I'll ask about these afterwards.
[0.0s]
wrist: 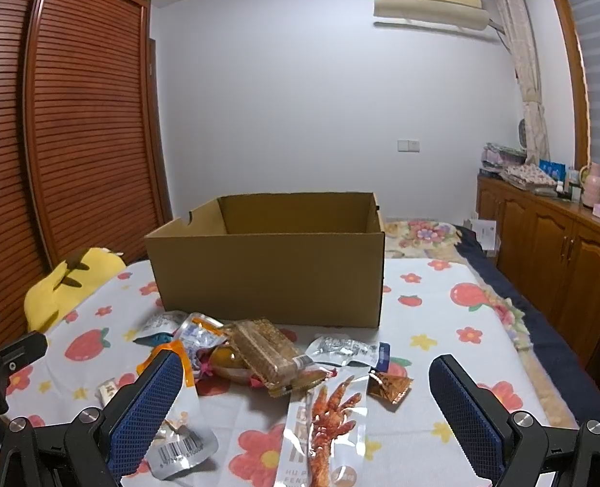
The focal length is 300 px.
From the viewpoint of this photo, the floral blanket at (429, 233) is 55 inches away.
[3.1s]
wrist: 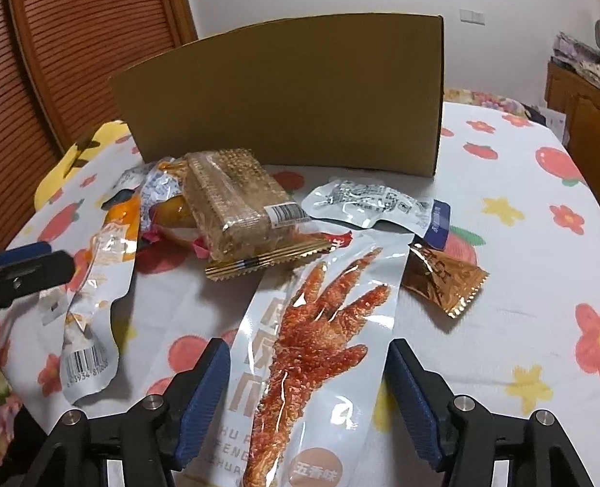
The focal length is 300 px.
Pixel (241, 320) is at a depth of 6 inches.
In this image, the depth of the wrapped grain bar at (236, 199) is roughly 6 inches.
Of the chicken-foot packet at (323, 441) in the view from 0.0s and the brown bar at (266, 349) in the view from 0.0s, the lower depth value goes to the chicken-foot packet.
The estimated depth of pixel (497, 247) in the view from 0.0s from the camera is 69 inches.
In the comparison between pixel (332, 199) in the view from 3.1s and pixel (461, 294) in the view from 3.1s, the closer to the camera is pixel (461, 294) in the view from 3.1s.
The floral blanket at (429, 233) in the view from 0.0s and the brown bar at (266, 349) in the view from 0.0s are 53 inches apart.
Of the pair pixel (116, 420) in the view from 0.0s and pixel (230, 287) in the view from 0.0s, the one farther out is pixel (230, 287) in the view from 0.0s.
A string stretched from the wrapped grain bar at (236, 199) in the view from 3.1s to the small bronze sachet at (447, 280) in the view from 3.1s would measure 4 inches.
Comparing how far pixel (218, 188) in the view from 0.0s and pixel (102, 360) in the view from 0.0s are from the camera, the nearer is pixel (102, 360) in the view from 0.0s.
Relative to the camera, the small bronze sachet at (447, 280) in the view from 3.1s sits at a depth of 5 inches.
